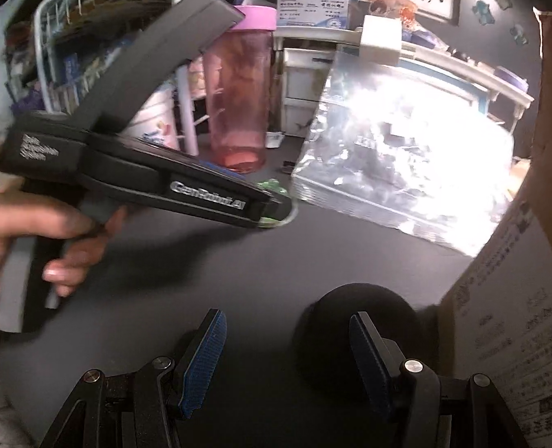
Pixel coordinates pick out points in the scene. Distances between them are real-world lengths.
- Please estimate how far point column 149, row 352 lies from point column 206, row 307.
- Around 46 millimeters.
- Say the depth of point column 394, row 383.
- Around 62 millimeters.
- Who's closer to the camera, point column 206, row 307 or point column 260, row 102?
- Point column 206, row 307.
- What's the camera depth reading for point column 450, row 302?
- Around 119 millimeters.
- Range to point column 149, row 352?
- Around 118 millimeters.
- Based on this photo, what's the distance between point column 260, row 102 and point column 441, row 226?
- Around 199 millimeters.
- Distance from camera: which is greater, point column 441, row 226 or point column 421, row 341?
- Point column 441, row 226.
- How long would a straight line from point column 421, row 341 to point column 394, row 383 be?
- Around 71 millimeters.
